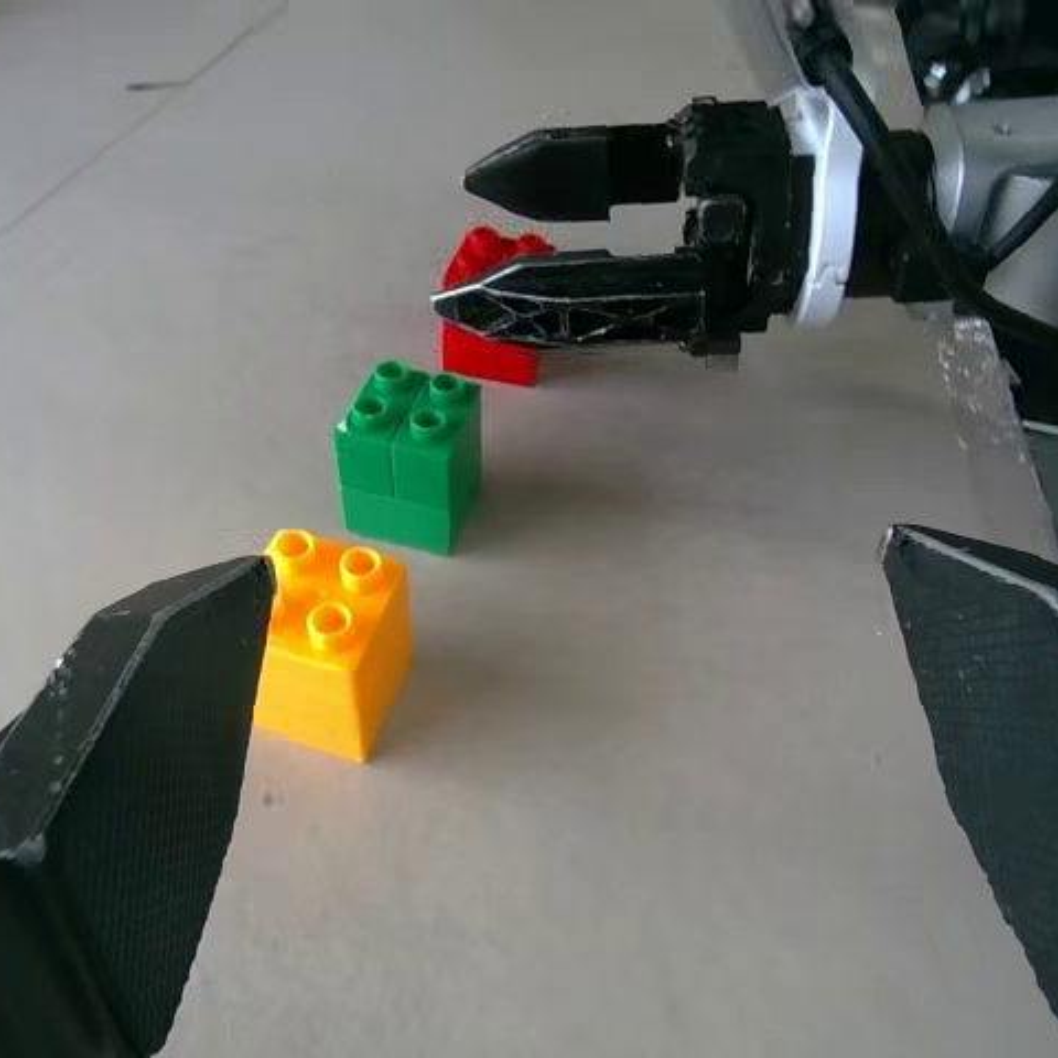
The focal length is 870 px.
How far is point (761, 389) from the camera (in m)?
0.29
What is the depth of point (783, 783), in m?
0.19
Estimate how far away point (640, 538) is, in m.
0.24
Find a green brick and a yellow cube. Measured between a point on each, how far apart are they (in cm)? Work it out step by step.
Green brick: pixel (380, 408), depth: about 22.5 cm
Yellow cube: pixel (336, 666), depth: about 17.4 cm
Difference in the image plane: about 5.9 cm
Depth difference = 22.5 - 17.4 = 5.1 cm
Total distance = sqrt(difference in the image plane^2 + depth difference^2) = sqrt(5.9^2 + 5.1^2) = 7.8 cm
